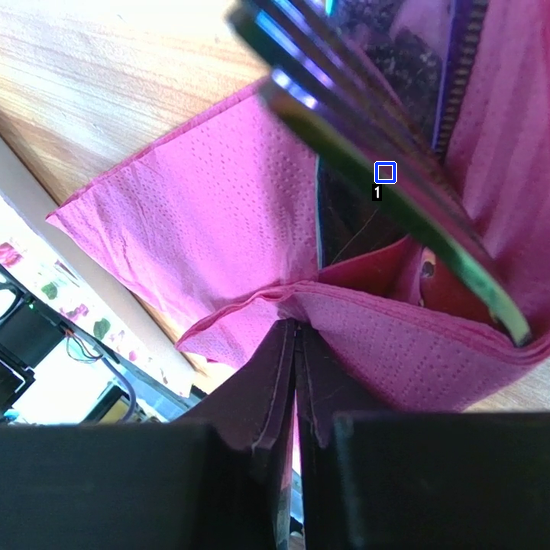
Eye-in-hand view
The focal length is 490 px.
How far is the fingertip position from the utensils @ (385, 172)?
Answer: Distance is 85 millimeters.
